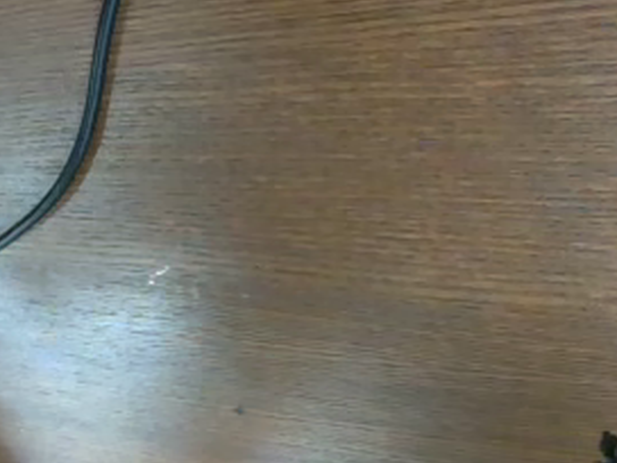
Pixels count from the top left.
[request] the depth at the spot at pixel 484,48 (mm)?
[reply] The range from the camera to the spot at pixel 484,48 is 176 millimeters.
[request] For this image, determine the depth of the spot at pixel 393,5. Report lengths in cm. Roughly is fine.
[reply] Seen from the camera, the spot at pixel 393,5 lies at a depth of 18 centimeters.
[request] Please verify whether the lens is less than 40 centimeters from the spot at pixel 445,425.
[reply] Yes.
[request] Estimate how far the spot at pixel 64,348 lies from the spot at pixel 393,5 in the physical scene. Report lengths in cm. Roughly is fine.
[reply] Measured point to point, the spot at pixel 393,5 and the spot at pixel 64,348 are 20 centimeters apart.
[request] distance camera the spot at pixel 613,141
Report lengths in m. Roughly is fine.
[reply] The distance between the lens and the spot at pixel 613,141 is 0.17 meters.
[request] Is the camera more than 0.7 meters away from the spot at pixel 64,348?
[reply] No.
